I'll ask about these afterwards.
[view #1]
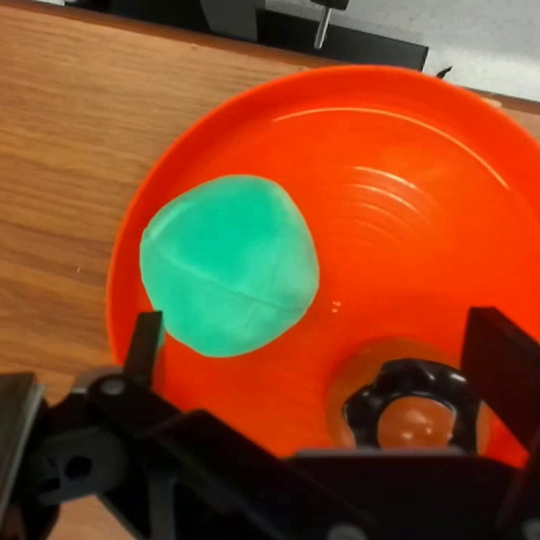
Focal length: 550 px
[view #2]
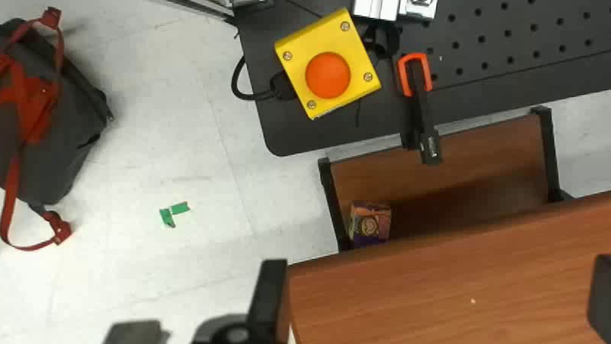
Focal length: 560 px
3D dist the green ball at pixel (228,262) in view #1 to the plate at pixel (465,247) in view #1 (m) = 0.104
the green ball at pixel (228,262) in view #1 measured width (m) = 0.059
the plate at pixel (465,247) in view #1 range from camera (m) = 0.222
